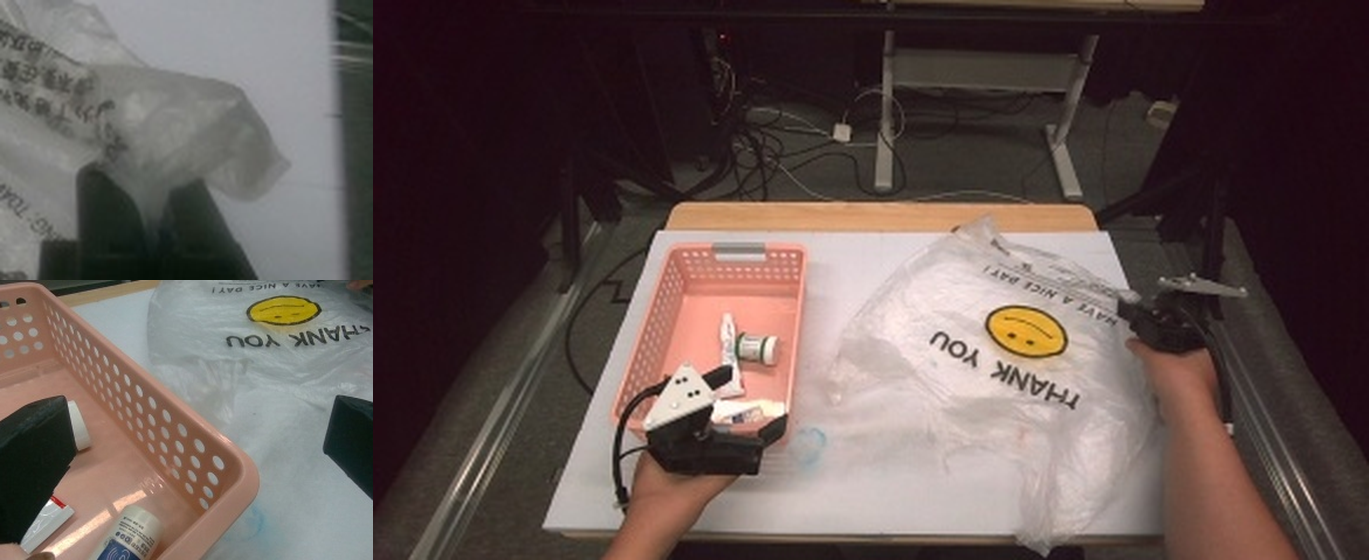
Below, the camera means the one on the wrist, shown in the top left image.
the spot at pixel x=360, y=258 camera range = 39.5 inches
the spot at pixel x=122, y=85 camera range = 5.1 inches
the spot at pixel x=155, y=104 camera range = 4.9 inches
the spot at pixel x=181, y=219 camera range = 3.4 inches
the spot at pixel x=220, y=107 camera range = 5.0 inches
